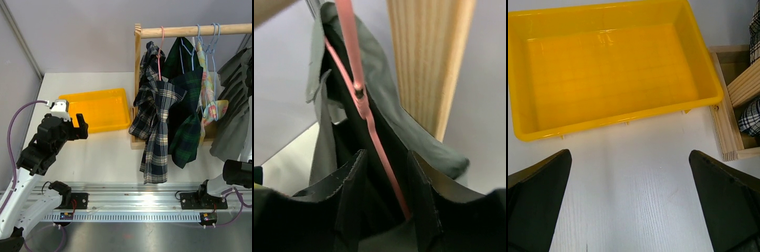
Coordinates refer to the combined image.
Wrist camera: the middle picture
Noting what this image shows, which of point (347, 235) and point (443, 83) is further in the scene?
point (443, 83)

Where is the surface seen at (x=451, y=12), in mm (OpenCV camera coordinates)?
(32, -51, 90)

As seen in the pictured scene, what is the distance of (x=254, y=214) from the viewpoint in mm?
33

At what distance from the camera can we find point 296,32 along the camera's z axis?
0.47 metres

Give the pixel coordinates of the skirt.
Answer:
[389, 113]

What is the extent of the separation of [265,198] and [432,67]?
4.62 inches

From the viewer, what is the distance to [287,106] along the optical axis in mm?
583

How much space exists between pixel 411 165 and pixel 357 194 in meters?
0.04

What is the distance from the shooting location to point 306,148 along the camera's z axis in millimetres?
663

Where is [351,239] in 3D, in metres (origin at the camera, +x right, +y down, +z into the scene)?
(-0.013, 0.050, 0.091)

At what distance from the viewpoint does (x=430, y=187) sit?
0.265 ft

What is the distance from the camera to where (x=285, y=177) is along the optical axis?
0.63 metres

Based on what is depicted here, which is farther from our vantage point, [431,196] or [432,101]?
[432,101]

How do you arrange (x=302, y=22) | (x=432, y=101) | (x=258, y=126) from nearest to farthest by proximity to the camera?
(x=432, y=101), (x=302, y=22), (x=258, y=126)

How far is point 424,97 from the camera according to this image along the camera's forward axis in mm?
162

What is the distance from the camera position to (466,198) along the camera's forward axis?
65 mm

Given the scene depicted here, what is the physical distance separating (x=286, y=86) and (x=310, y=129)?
191 millimetres
